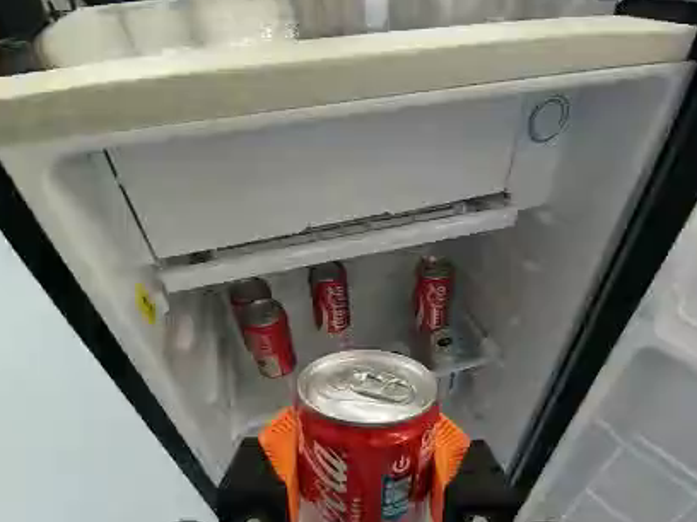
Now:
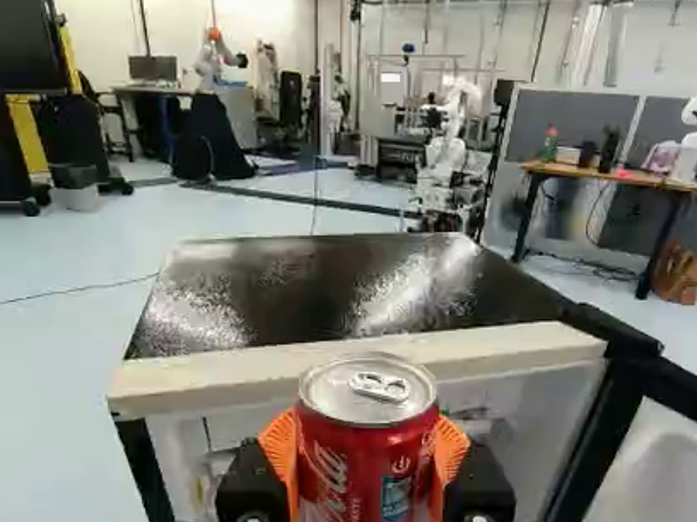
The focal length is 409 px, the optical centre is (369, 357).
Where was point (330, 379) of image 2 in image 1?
moved
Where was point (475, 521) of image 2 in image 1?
on the gripper
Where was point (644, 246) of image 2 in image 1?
hidden
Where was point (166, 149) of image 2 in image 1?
hidden
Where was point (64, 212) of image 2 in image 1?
hidden
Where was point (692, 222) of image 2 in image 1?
out of view
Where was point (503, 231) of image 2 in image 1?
hidden
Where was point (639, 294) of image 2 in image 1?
hidden
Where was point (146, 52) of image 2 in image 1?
out of view
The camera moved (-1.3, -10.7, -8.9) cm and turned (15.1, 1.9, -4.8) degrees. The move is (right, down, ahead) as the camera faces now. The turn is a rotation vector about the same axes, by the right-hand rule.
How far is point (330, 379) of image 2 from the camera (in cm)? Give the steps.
Same point in image 1: it moved, so can't triangulate
Depth by eye ≈ 17.6 cm
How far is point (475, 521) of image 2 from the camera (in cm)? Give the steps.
Same point in image 1: it moves with the camera, so can't triangulate
Depth by eye ≈ 13.0 cm
